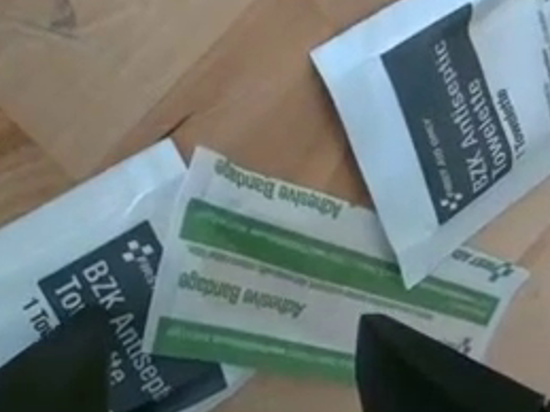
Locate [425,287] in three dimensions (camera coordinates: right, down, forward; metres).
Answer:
(0.030, 0.017, 0.147)

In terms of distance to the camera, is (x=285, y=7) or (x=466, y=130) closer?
(x=285, y=7)

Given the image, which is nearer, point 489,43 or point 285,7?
point 285,7

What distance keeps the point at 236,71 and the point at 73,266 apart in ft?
0.134

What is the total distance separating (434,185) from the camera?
0.456 feet

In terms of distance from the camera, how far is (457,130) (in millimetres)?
137

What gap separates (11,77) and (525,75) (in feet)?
0.324

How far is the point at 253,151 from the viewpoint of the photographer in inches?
4.64

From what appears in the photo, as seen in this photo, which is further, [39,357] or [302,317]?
[302,317]

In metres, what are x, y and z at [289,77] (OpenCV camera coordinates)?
(0.002, -0.021, 0.117)

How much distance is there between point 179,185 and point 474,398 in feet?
0.180

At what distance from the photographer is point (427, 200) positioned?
139 mm

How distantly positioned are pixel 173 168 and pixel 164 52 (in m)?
0.018

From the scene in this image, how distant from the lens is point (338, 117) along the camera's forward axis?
0.408 ft

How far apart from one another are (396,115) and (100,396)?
2.86 inches

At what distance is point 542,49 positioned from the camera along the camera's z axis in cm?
14.3

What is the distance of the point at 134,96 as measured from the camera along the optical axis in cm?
10.4

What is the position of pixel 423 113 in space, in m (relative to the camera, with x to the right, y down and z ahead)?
(0.027, -0.017, 0.132)

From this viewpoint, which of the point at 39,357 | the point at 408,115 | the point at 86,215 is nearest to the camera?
the point at 39,357

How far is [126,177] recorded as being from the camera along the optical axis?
0.106 m

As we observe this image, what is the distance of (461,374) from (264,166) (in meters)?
0.050

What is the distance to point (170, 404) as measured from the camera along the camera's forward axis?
122 mm

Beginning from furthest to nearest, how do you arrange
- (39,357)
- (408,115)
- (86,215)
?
1. (408,115)
2. (86,215)
3. (39,357)
